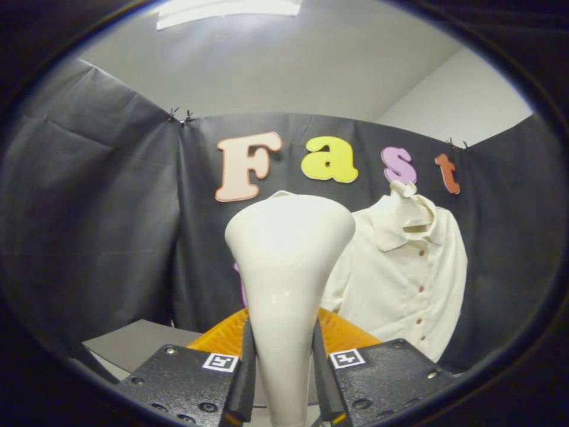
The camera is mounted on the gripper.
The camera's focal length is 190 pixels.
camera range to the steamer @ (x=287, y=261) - 4in
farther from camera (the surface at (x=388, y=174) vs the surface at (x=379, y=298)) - the surface at (x=388, y=174)
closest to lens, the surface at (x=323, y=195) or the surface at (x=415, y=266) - the surface at (x=415, y=266)
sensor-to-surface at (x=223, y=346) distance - 3in
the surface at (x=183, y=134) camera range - 29in
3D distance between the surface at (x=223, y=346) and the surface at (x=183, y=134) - 37in
